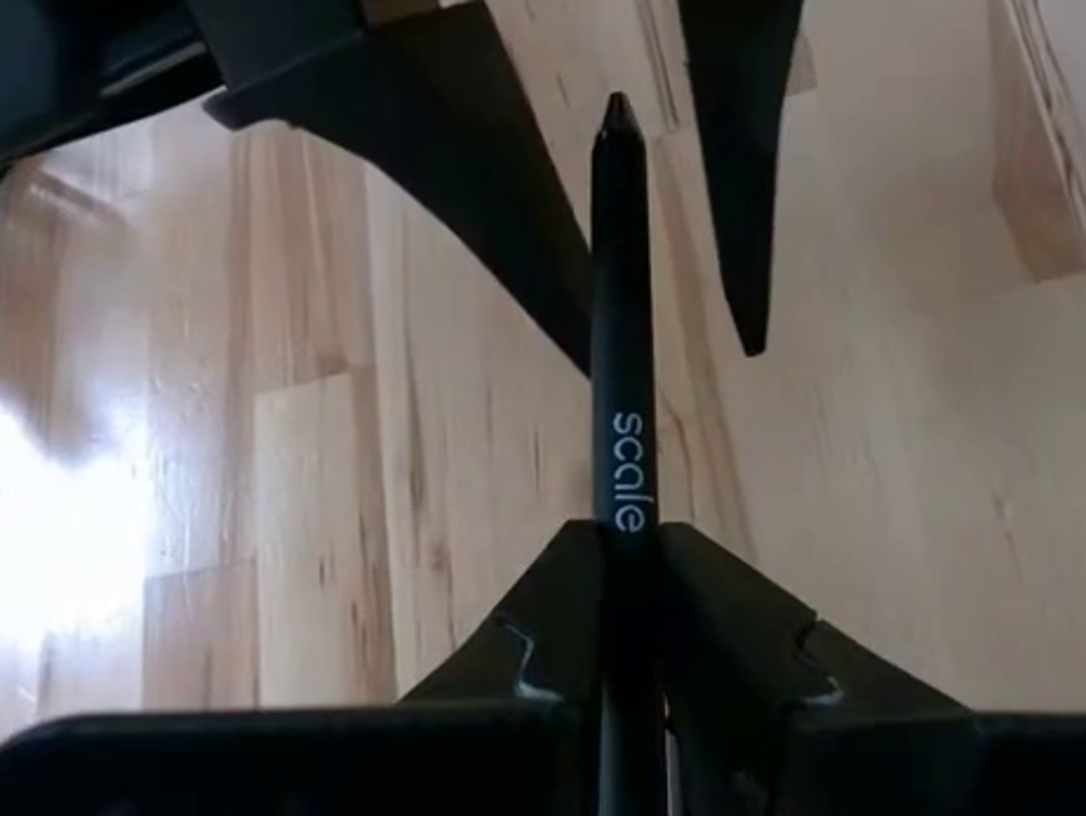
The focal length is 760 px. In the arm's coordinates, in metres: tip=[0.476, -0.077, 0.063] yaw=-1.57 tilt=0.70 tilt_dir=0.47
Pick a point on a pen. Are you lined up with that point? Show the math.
Pen: pixel (624, 375)
Going straight down, the gripper lands at: (737, 589)
Error right in the image ≈ 0.002 m
Error up in the image ≈ 0.023 m
Image right, in the arm's axes = (cos(yaw), sin(yaw)) = (cos(-1.57), sin(-1.57)) = (0.001, -1.000)
Image up, in the arm's axes = (-sin(yaw), cos(yaw)) = (1.000, 0.001)
Move = error right × image right + error up × image up = 0.002 × (0.001, -1.000) + 0.023 × (1.000, 0.001) = (0.023, -0.002) m
New position = tip + move = (0.476, -0.077) + (0.023, -0.002) = (0.499, -0.079) m
Length of the move = √(0.023² + (-0.002)²) = 0.023 m
Lined up (within 0.02 m)? 0.023 ≥ 0.02, so no
